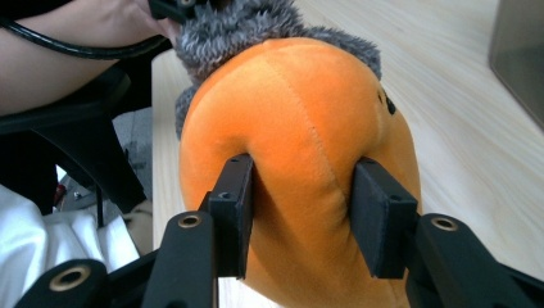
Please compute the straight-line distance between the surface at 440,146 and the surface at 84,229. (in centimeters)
40.6 cm.

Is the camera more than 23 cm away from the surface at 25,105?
Yep.

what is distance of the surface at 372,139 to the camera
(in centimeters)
9.6 cm.

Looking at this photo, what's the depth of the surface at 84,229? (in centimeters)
34.7 cm.

